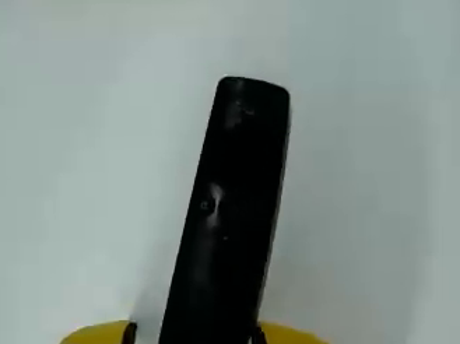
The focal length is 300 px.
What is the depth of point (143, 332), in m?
0.124
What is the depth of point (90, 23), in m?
0.172
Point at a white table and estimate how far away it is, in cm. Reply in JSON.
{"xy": [17, 139], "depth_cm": 15.1}
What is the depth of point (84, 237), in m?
0.136
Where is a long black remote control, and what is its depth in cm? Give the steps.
Position in the image: (225, 230)
Endpoints: (183, 230), (269, 249)
Apparent size = √((269 − 183)² + (249 − 230)²) = 88 px
True size ≈ 3.8 cm
Depth = focal length × true size ÷ apparent size = 300 × 3.8 ÷ 88 = 13.0 cm
